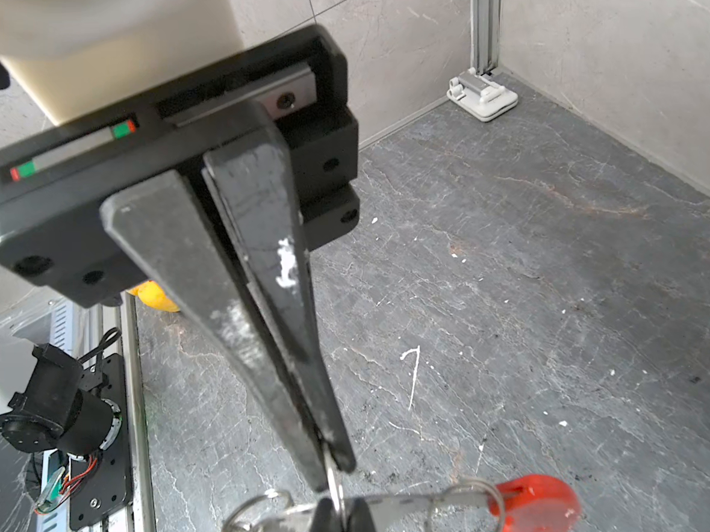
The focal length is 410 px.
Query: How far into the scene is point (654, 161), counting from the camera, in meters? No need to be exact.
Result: 0.53 meters.
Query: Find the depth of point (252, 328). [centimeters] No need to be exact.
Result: 9 centimeters.
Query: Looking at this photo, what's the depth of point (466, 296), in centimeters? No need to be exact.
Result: 48 centimeters.
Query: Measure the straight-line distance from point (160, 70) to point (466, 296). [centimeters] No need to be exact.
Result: 42 centimeters.
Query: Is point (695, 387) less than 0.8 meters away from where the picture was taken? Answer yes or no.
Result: Yes.
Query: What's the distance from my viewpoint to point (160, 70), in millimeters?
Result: 103 millimeters.
